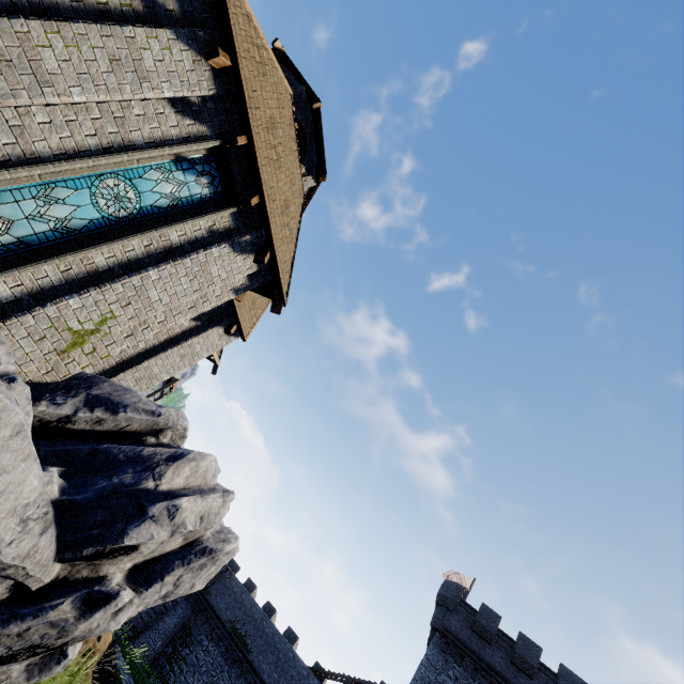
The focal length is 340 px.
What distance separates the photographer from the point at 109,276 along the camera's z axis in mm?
6789

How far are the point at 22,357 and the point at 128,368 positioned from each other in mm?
4577

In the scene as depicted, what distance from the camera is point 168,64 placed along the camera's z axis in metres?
6.21

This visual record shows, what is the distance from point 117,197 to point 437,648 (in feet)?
100.0

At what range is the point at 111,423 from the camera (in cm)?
716

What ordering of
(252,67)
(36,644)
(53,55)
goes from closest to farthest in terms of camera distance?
(53,55), (36,644), (252,67)

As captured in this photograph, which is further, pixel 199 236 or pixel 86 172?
pixel 199 236

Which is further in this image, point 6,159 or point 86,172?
point 86,172

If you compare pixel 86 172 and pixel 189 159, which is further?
pixel 189 159

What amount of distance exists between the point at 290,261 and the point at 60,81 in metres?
5.97

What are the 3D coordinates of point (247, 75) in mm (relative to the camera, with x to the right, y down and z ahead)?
(-1994, -5622, 7211)

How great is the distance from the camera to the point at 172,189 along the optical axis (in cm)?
730

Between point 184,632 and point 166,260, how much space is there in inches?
1322

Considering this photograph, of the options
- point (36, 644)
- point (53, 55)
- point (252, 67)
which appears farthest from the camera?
point (252, 67)

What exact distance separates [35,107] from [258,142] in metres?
3.92

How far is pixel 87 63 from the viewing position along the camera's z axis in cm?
541

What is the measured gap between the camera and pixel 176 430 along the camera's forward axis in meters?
8.08

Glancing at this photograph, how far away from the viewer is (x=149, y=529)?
626cm

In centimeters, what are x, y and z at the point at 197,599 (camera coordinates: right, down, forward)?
(-1246, 2211, 2942)

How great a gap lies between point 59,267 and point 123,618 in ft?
22.1

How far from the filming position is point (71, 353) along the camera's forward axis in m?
6.71

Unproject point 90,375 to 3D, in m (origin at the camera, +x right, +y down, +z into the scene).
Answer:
(-5.39, 0.72, 7.32)

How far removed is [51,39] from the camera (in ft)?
16.6
